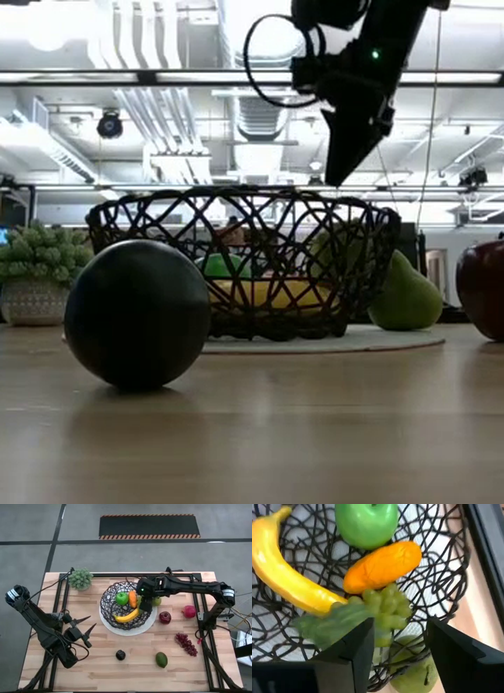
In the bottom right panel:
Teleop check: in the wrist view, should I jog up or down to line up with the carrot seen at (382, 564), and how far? Up 2.1cm.
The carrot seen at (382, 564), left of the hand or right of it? Left.
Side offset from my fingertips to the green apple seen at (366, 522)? Left 3.6cm.
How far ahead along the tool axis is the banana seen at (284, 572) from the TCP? About 9.8cm.
